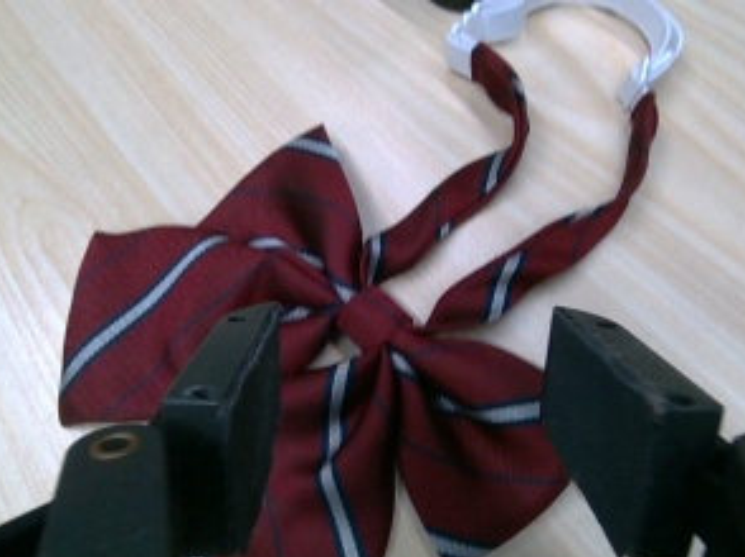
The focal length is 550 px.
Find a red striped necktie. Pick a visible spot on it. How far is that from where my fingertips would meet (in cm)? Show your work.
Where the fingertips would meet: pixel (402, 335), depth ≈ 11.2 cm
Red striped necktie: pixel (421, 411), depth ≈ 14.2 cm
Ahead = object depth − fingertip depth = 14.2 − 11.2 = 3.0 cm
Right of the fingertips ≈ 0.7 cm
Down from the fingertips ≈ 2.1 cm
Straight-line distance = √(ahead² + right² + down²) = √(3.0² + 0.7² + 2.1²) = 3.7 cm
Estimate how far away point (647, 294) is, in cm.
16.0
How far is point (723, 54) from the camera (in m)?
0.187
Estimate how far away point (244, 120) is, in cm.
19.4
